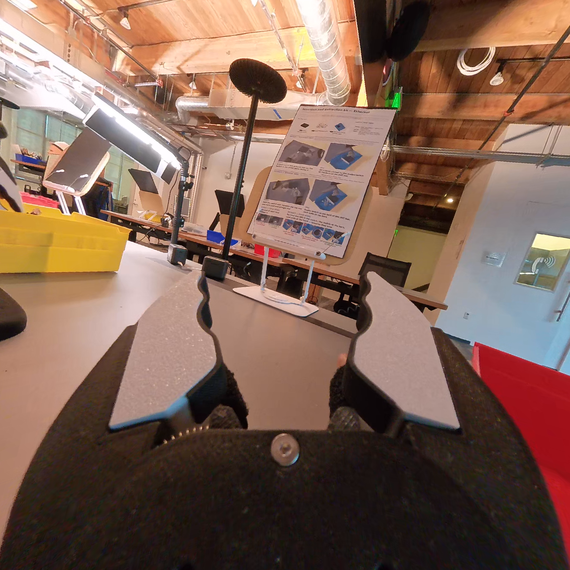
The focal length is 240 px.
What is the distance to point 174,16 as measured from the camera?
3249 mm

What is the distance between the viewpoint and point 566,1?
2.005m

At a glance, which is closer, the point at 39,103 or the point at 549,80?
the point at 549,80

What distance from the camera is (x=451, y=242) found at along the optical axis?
493.4 cm

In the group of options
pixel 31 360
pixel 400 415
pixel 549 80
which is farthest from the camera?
pixel 549 80

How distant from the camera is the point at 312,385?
30.7 centimetres

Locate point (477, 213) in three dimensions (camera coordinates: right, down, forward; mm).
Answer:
(3139, -1174, 3899)

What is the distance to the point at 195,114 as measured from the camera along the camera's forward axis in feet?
15.701

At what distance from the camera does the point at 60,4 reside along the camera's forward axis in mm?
3394

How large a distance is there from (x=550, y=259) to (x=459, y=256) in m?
1.107

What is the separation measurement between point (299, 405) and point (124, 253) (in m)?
0.787

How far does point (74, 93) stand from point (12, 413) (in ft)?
22.081

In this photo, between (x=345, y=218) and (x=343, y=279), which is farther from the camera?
(x=343, y=279)

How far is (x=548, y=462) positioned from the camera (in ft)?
0.862

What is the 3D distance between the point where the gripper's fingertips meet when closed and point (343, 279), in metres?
1.685

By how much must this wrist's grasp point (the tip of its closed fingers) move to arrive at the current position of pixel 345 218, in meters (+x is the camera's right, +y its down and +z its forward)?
(0.153, -0.158, 0.457)

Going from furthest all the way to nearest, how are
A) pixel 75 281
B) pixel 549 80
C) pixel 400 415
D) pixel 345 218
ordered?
pixel 549 80
pixel 345 218
pixel 75 281
pixel 400 415

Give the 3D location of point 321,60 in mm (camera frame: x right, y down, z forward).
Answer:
(353, -2165, 2305)

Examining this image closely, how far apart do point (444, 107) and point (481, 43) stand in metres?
1.254

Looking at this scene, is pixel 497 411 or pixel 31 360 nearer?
pixel 497 411

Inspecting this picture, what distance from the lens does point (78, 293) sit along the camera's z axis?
39.0 cm

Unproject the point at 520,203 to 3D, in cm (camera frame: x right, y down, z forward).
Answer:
(359.5, -123.9, 365.0)

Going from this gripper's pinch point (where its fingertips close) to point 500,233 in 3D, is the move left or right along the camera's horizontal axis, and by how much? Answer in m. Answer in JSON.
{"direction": "right", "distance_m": 3.393}

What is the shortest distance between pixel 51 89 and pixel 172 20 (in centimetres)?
295.6

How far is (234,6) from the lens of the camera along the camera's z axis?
9.414 ft

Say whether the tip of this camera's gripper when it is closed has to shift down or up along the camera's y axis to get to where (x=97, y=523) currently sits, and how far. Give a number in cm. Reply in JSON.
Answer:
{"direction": "down", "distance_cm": 4.8}
